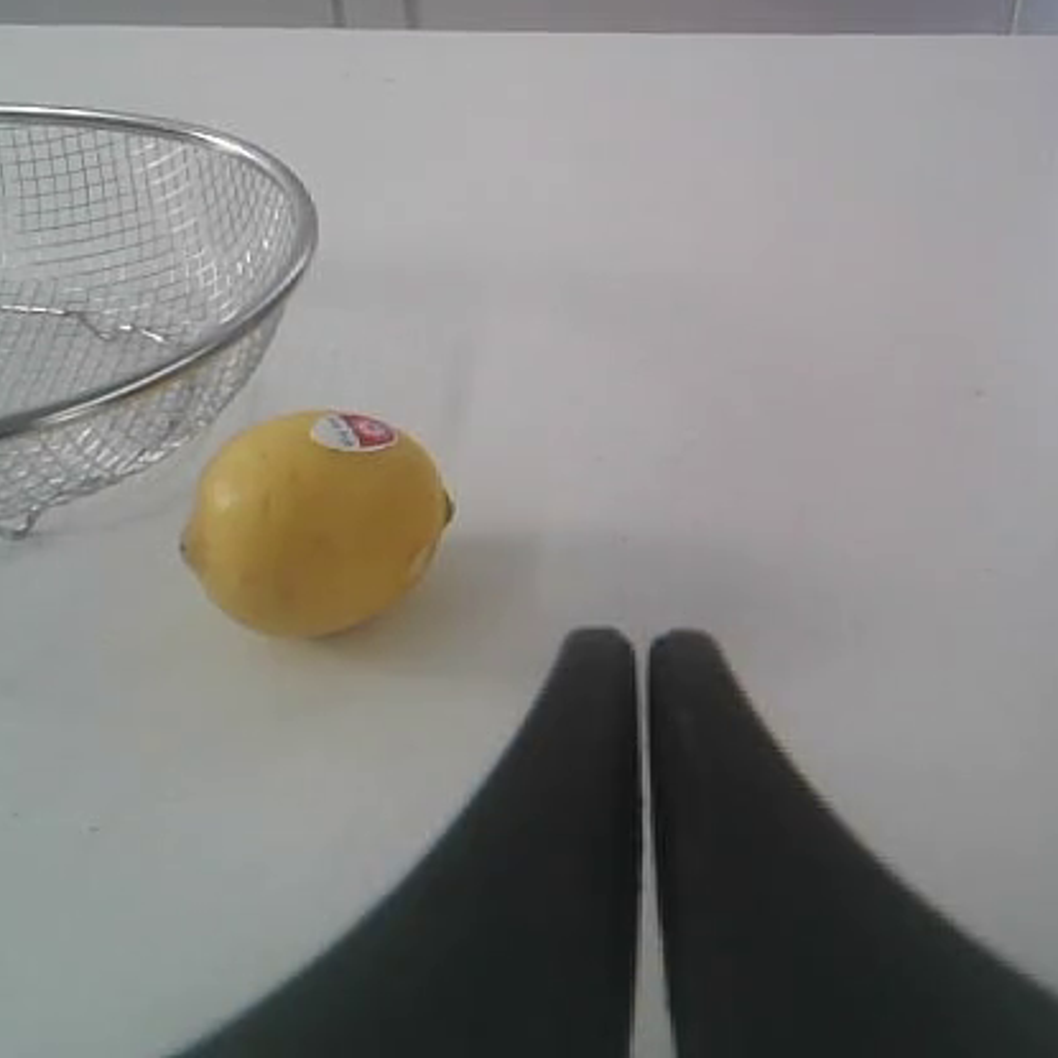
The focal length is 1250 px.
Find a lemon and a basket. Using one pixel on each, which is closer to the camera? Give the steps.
Lemon: pixel (317, 518), depth ≈ 32.1 cm
Basket: pixel (286, 256), depth ≈ 39.3 cm
Compare the depths: 32.1 < 39.3
Closer: lemon
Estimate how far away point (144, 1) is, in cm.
116.5
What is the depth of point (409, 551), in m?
0.341
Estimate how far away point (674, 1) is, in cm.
111.3
